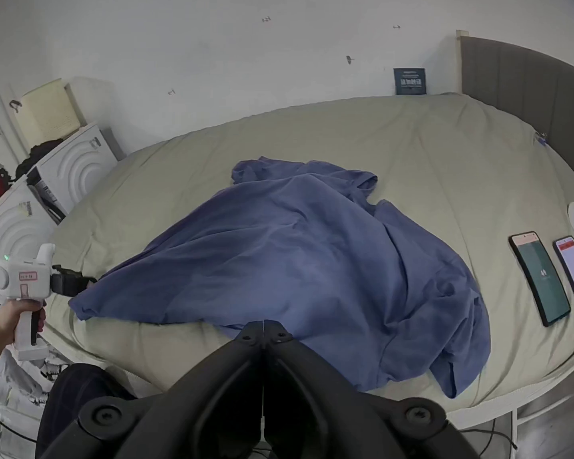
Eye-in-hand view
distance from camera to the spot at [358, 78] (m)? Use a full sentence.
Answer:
The estimated depth of the spot at [358, 78] from the camera is 0.935 m.
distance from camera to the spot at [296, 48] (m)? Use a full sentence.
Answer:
The estimated depth of the spot at [296, 48] from the camera is 0.863 m.
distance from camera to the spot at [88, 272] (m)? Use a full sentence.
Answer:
The estimated depth of the spot at [88, 272] from the camera is 0.422 m.
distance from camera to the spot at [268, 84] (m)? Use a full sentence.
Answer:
The estimated depth of the spot at [268, 84] from the camera is 1.003 m.
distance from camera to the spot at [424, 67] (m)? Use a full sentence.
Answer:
The estimated depth of the spot at [424, 67] from the camera is 0.823 m.
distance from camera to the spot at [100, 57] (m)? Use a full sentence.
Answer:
The estimated depth of the spot at [100, 57] from the camera is 0.815 m.
